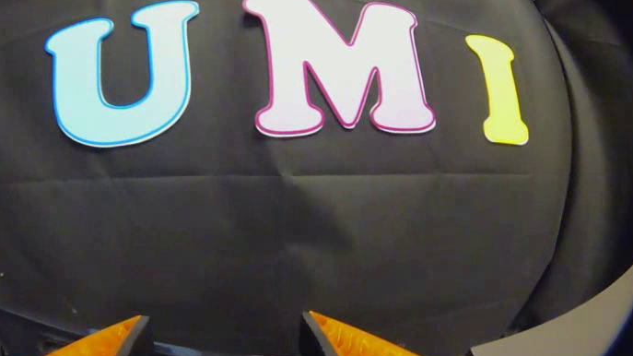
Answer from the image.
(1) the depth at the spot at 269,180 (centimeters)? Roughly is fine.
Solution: About 51 centimeters
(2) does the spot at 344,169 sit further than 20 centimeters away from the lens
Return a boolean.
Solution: True
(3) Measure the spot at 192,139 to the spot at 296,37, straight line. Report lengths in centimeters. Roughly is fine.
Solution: About 28 centimeters
